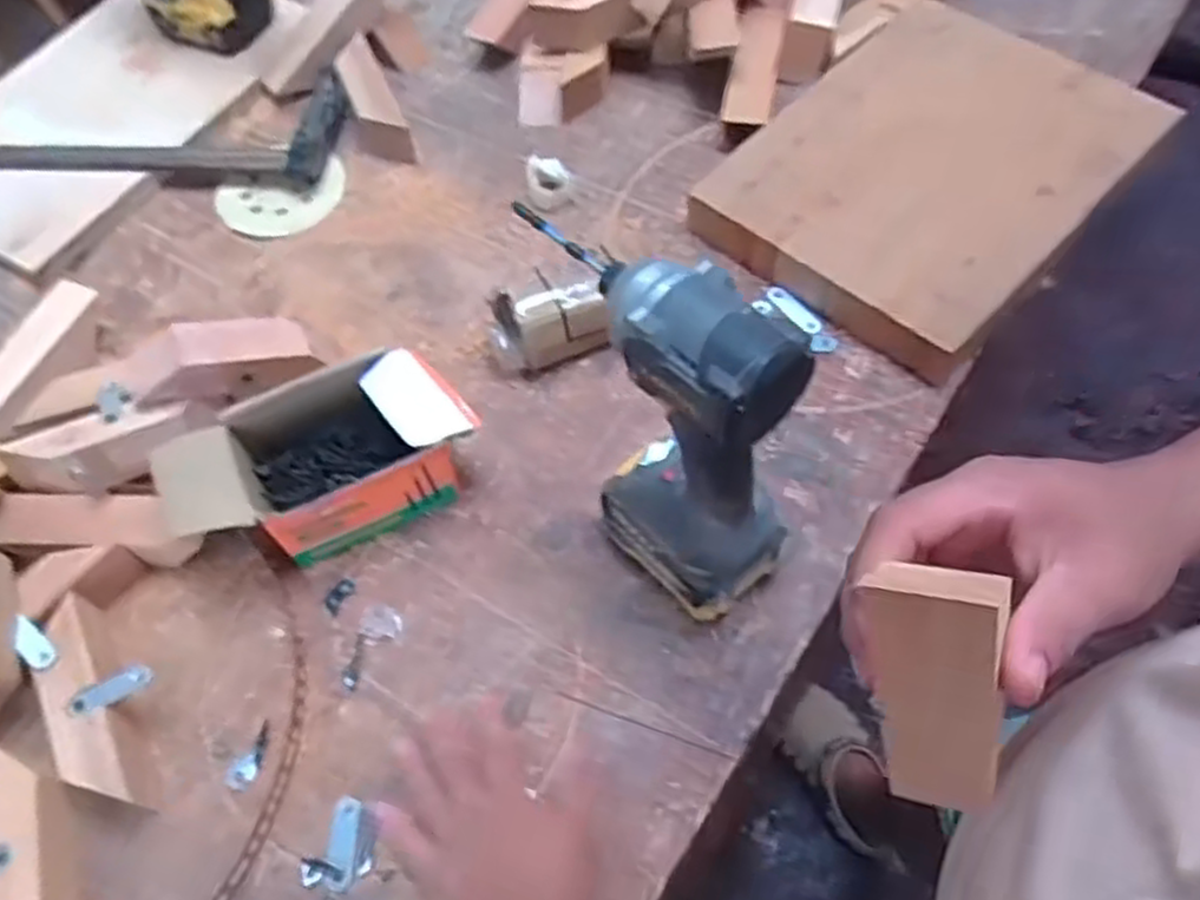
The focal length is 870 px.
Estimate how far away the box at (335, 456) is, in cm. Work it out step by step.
Edge pixels: (168, 533), (468, 404)
True size ≈ 23.8 cm
Size in pixels = √((468 - 168)² + (533 - 404)²) = 327 px
Depth = focal length × true size / size in pixels = 870 × 23.8 / 327 = 63.3 cm
